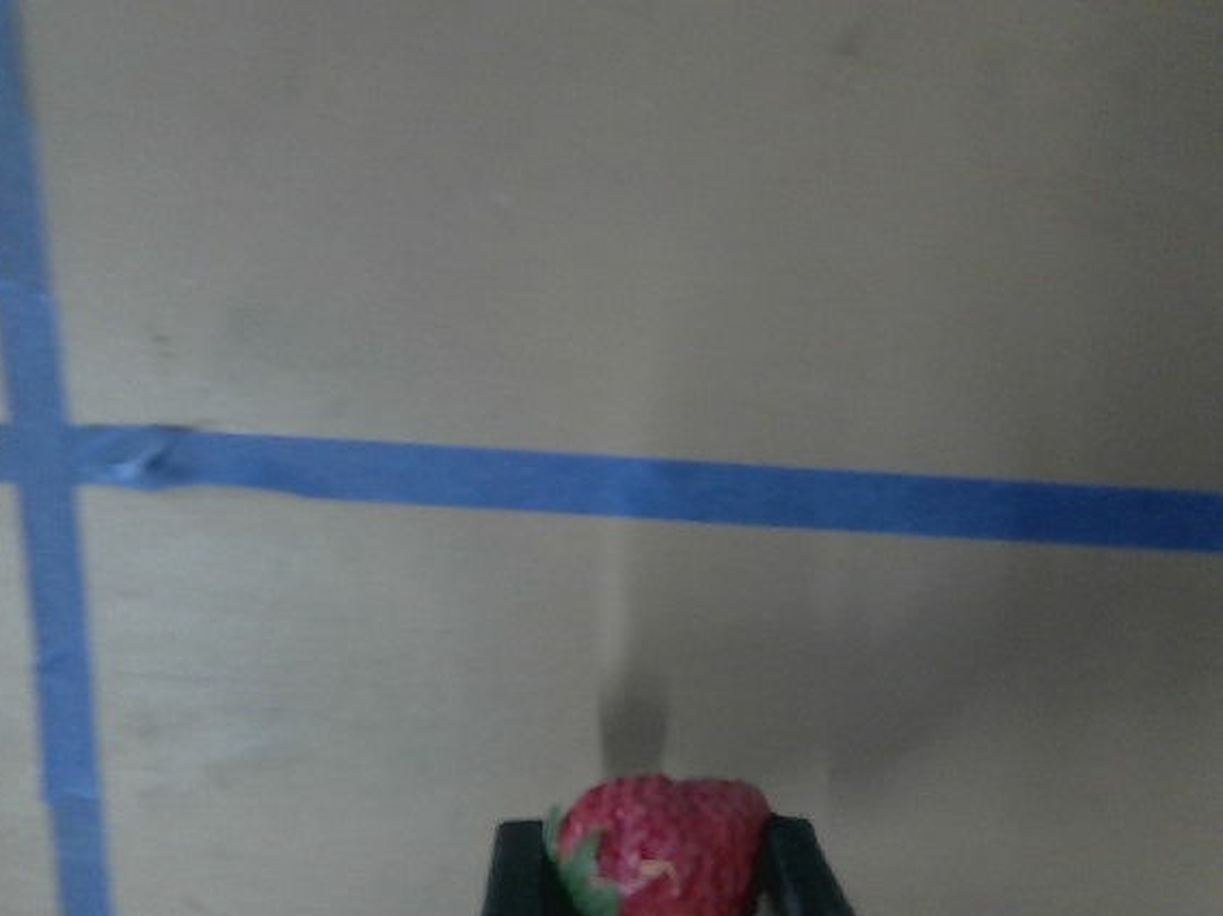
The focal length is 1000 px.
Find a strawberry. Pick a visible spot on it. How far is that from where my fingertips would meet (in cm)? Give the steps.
Where the fingertips would meet: pixel (651, 883), depth ≈ 16.0 cm
Strawberry: pixel (651, 854), depth ≈ 13.8 cm
Ahead = object depth − fingertip depth = 13.8 − 16.0 = -2.2 cm
Right of the fingertips ≈ -0.2 cm
Down from the fingertips ≈ -1.2 cm
Distance = √(ahead² + right² + down²) = √((-2.2)² + (-0.2)² + (-1.2)²) = 2.5 cm
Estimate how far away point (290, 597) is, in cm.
16.8
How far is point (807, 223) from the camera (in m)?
0.150
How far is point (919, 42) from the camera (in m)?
0.143
